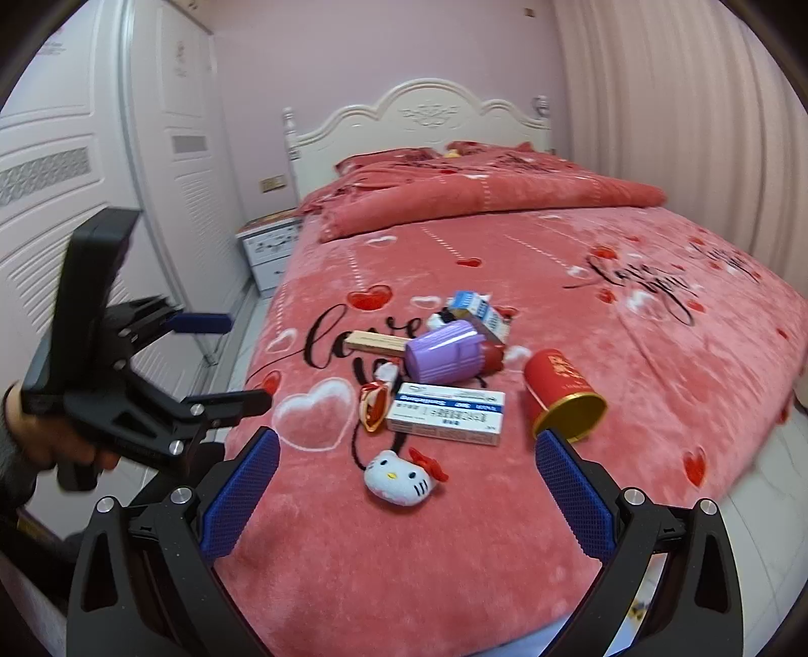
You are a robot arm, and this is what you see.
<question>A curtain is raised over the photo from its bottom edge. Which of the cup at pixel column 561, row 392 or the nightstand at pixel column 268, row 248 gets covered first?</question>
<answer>the cup</answer>
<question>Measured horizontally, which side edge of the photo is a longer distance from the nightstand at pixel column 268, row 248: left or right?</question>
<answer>right</answer>
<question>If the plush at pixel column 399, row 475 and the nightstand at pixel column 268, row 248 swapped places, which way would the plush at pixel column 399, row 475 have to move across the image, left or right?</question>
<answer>left</answer>
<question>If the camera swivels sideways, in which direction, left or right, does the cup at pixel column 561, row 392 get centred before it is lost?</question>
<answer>right</answer>
